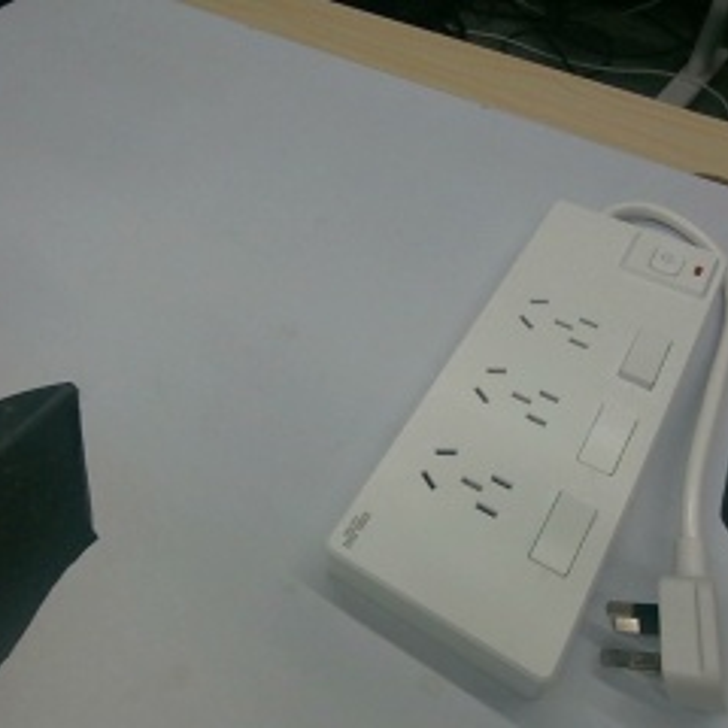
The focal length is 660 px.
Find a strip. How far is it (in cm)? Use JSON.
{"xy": [526, 441], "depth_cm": 25.2}
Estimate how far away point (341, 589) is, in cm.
24.6
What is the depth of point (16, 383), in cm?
31.1
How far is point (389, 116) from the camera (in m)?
0.421
